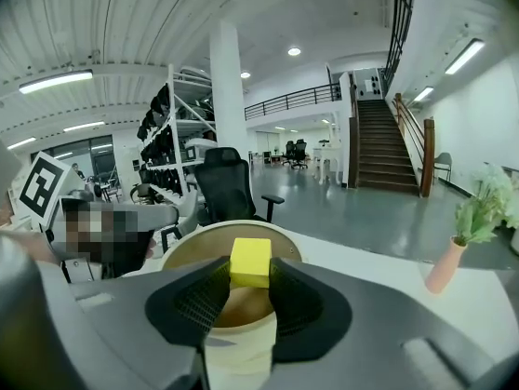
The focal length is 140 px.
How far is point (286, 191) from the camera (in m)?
2.637
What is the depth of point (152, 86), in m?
2.390
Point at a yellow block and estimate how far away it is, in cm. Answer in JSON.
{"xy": [252, 262], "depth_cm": 9.1}
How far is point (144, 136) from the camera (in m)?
1.968
